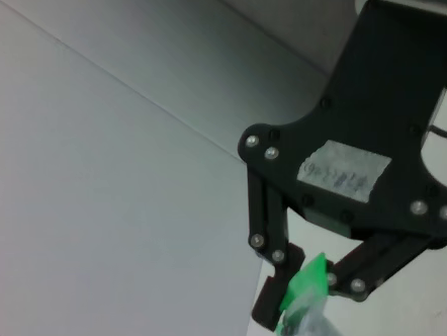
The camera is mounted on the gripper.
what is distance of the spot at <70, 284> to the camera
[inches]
22.4 in
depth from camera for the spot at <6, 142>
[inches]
24.8 in
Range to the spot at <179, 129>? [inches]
31.8 in
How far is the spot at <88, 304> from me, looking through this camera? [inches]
22.3 in
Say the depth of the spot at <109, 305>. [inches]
22.8 in
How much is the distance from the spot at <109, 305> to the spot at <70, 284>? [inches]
1.6 in
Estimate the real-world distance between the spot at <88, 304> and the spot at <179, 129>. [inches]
12.0 in
